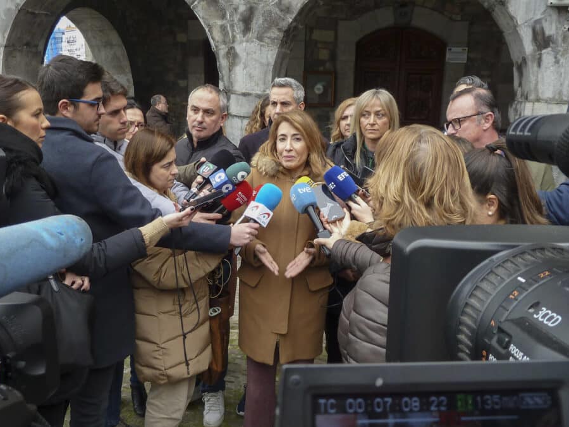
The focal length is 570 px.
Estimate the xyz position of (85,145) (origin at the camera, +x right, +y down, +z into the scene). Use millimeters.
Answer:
(-728, -247, 2071)

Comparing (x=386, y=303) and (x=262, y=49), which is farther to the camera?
(x=262, y=49)

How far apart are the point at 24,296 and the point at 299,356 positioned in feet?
5.74

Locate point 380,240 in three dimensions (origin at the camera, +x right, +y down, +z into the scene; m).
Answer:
(0.31, 0.09, 1.84)

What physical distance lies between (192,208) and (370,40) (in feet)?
25.1

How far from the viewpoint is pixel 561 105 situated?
5051 millimetres

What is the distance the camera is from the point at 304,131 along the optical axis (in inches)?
103

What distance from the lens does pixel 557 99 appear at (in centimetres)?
506

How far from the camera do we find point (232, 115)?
583 cm

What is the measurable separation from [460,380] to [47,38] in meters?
7.39

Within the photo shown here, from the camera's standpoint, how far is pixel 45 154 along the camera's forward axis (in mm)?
2064

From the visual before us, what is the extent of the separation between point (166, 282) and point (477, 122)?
1824mm

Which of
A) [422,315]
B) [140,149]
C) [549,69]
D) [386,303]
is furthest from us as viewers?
[549,69]

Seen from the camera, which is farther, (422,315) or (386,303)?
(386,303)

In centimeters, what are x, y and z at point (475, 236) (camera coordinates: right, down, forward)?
(34, 4, 103)

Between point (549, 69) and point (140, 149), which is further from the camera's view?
point (549, 69)

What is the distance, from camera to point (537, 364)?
23.5 inches

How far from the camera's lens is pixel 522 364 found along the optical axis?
598 millimetres

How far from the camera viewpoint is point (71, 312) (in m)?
1.63

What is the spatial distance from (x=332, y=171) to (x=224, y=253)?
575 mm

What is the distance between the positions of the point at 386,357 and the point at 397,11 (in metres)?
8.46

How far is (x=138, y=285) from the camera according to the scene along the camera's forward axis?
2.34 m

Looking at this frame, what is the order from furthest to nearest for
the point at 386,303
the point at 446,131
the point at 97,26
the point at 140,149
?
the point at 97,26
the point at 446,131
the point at 140,149
the point at 386,303
